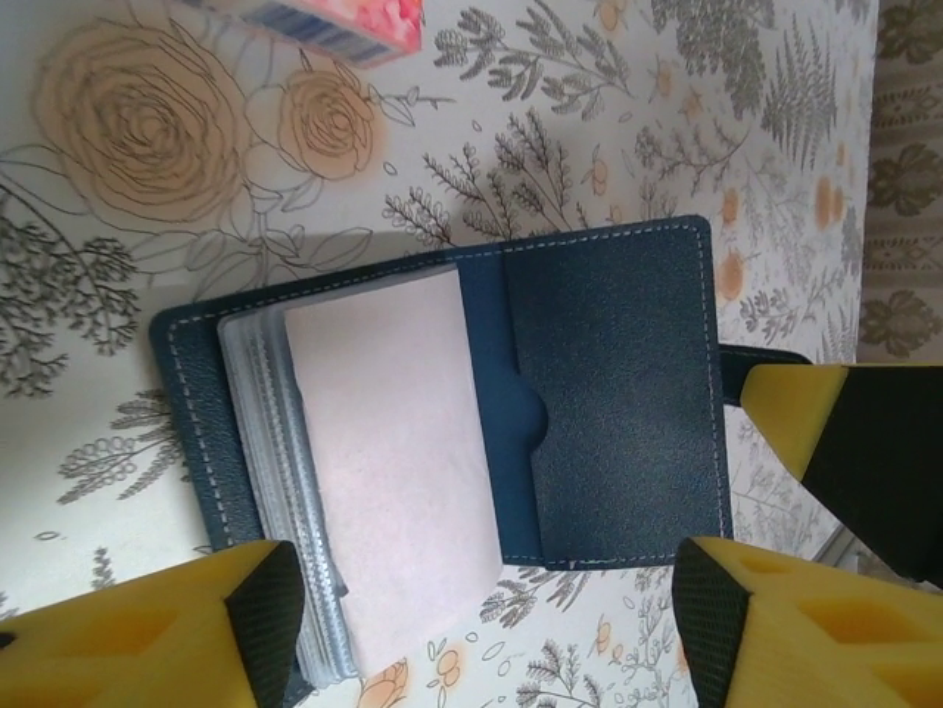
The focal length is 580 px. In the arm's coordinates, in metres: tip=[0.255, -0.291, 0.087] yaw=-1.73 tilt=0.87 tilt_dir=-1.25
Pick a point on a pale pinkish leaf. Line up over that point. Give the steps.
Pale pinkish leaf: at (398, 472)
Going straight down, the gripper lands at: (327, 498)
Offset right in the picture ≈ 0.020 m
Offset up in the picture ≈ 0.001 m
Picture right, in the arm's axes = (cos(yaw), sin(yaw)) = (cos(-1.73), sin(-1.73)) = (-0.159, -0.987)
Picture up, in the arm's axes = (-sin(yaw), cos(yaw)) = (0.987, -0.159)
Move = offset right · picture right + offset up · picture up = 0.020 · (-0.159, -0.987) + 0.001 · (0.987, -0.159) = (-0.002, -0.020) m
New position = tip + move = (0.255, -0.291) + (-0.002, -0.020) = (0.253, -0.311) m
Length of the move = √((-0.002)² + (-0.020)²) = 0.02010 m
Already lined up (within 0.02 m)? 0.02010 ≥ 0.02, so no
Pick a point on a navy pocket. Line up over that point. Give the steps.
Navy pocket: at (621, 384)
Going straight down, the gripper lands at: (327, 498)
Offset right in the picture ≈ 0.081 m
Offset up in the picture ≈ 0.018 m
Picture right, in the arm's axes = (cos(yaw), sin(yaw)) = (cos(-1.73), sin(-1.73)) = (-0.159, -0.987)
Picture up, in the arm's axes = (-sin(yaw), cos(yaw)) = (0.987, -0.159)
Move = offset right · picture right + offset up · picture up = 0.081 · (-0.159, -0.987) + 0.018 · (0.987, -0.159) = (0.005, -0.083) m
New position = tip + move = (0.255, -0.291) + (0.005, -0.083) = (0.260, -0.374) m
Length of the move = √(0.005² + (-0.083)²) = 0.083 m
Already lined up (within 0.02 m)? 0.083 ≥ 0.02, so no
